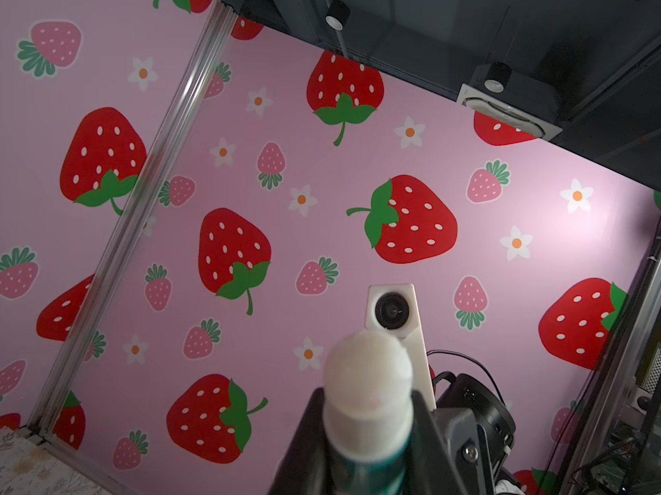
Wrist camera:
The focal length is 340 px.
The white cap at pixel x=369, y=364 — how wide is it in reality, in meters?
0.017 meters

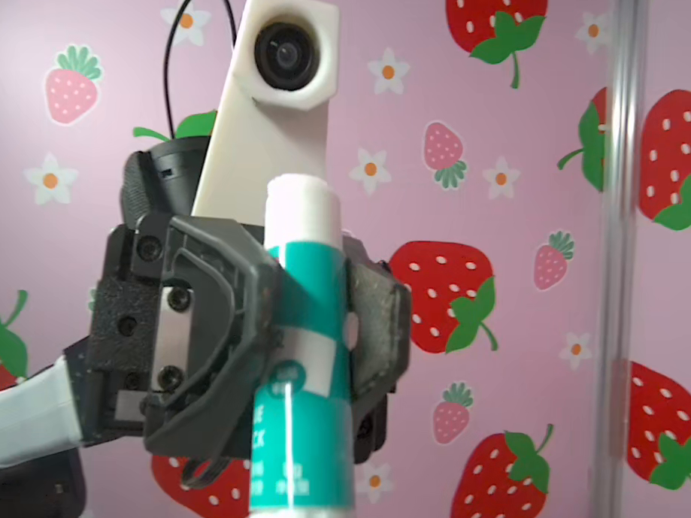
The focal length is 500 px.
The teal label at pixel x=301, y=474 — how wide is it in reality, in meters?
0.018 meters

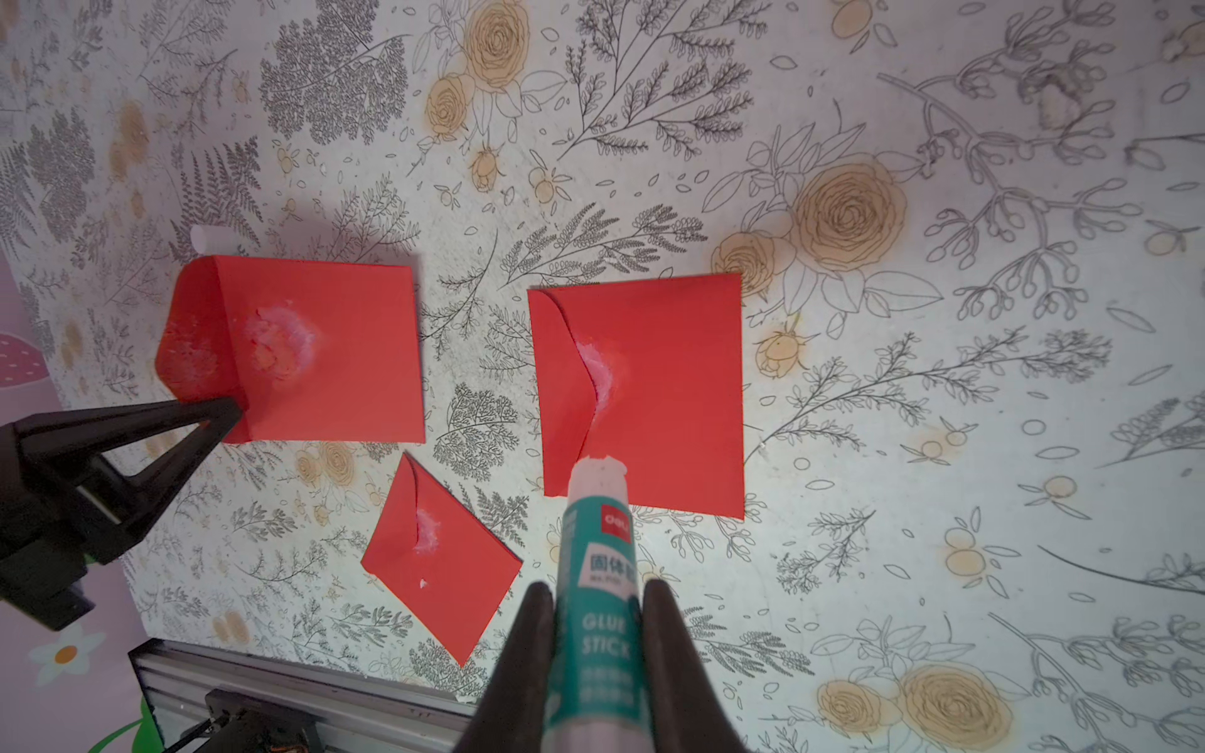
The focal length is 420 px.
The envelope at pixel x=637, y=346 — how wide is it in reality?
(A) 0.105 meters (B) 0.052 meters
(A)

